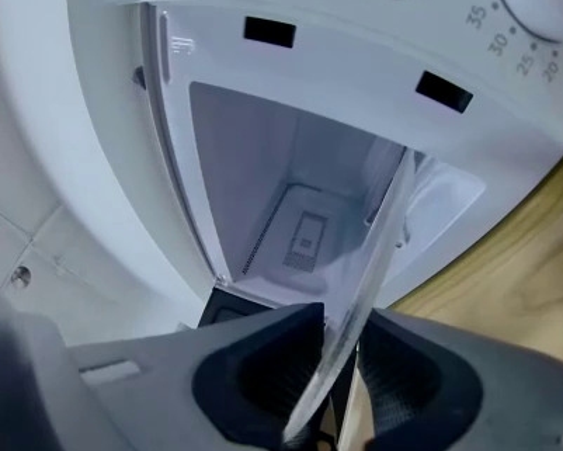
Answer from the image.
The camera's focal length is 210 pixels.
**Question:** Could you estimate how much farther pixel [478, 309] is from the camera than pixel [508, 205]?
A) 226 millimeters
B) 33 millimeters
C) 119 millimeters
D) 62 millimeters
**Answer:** B) 33 millimeters

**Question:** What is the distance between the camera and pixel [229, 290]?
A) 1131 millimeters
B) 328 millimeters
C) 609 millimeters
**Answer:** B) 328 millimeters

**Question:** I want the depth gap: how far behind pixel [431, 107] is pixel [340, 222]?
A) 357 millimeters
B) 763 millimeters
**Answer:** A) 357 millimeters

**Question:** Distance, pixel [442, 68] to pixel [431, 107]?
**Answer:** 17 millimeters

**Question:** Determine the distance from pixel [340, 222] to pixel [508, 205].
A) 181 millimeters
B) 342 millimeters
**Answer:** B) 342 millimeters

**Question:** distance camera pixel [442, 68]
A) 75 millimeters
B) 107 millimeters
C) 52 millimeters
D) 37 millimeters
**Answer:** C) 52 millimeters

